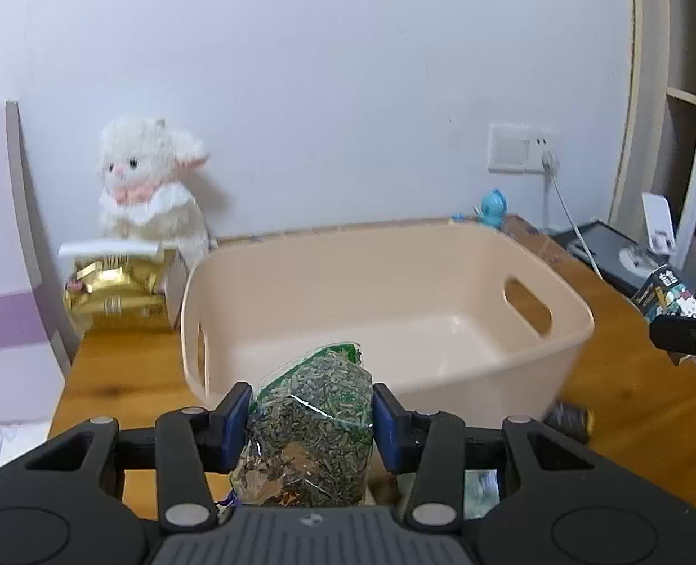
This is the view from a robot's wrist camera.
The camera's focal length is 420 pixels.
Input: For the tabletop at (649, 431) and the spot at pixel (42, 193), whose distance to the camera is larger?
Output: The spot at pixel (42, 193), it's more distant.
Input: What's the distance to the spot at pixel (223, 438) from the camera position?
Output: 99 millimeters, roughly.
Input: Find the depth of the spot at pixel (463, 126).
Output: Close to 663 millimeters.
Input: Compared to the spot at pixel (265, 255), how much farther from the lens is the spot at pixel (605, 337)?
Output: About 63 millimeters further away.
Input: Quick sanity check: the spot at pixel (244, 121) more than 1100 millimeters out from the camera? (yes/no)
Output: No.
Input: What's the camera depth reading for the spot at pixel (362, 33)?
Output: Approximately 547 millimeters.
